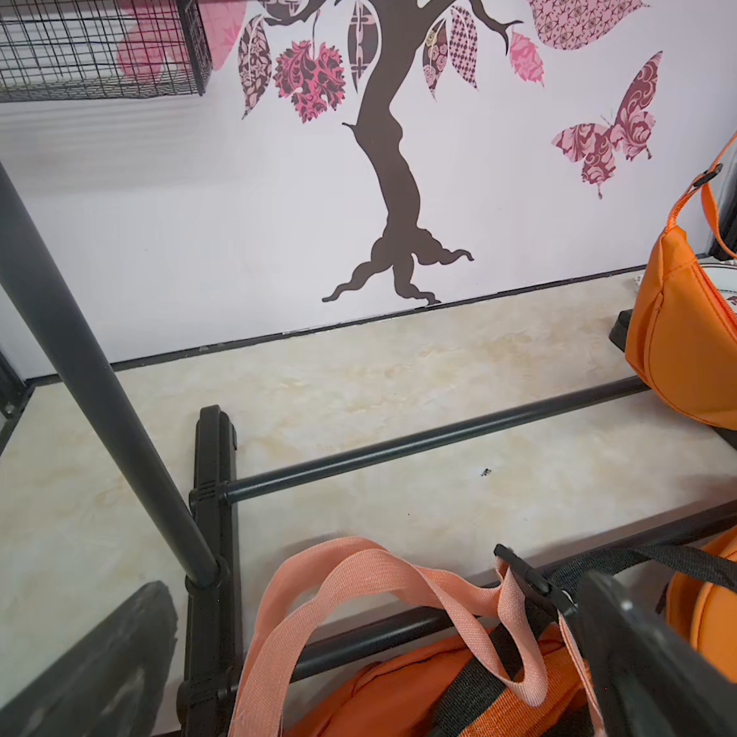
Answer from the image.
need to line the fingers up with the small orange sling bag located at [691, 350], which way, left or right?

Right.

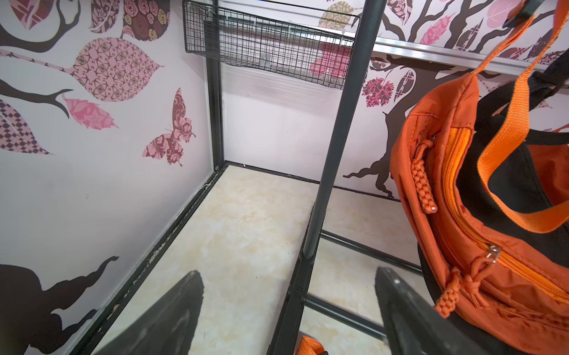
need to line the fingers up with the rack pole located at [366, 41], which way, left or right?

Right.

